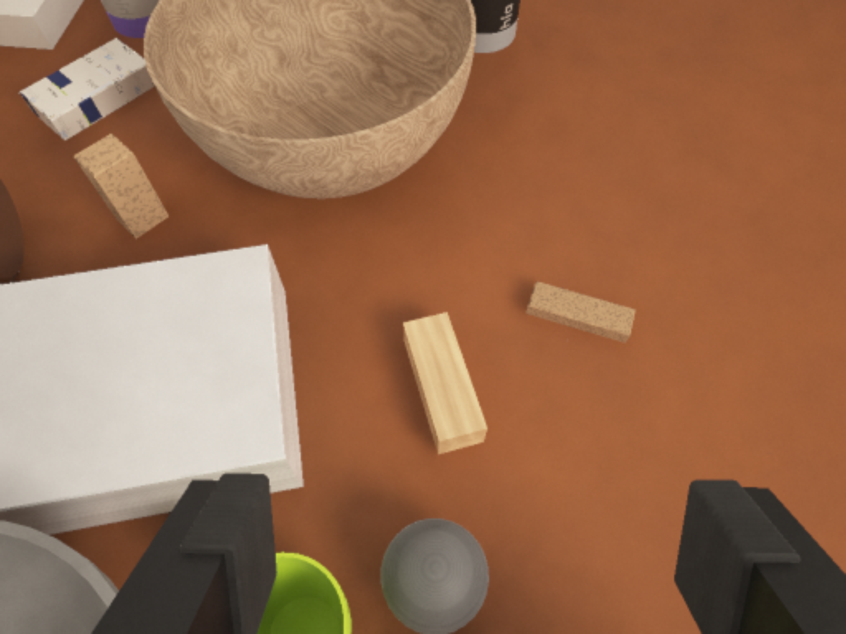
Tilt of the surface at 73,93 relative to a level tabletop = 0 degrees
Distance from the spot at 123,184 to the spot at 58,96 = 11.8 centimeters
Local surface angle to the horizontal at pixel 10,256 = 90 degrees
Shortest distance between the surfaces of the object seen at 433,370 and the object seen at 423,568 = 3.4 centimeters
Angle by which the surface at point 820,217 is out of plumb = 90 degrees
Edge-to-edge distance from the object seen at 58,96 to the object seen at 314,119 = 6.6 centimeters
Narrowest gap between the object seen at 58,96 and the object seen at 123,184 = 7.9 centimeters
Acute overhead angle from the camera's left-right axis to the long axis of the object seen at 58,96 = 48 degrees
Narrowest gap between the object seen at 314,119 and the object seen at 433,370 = 7.5 centimeters
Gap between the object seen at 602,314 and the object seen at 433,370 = 4.4 centimeters
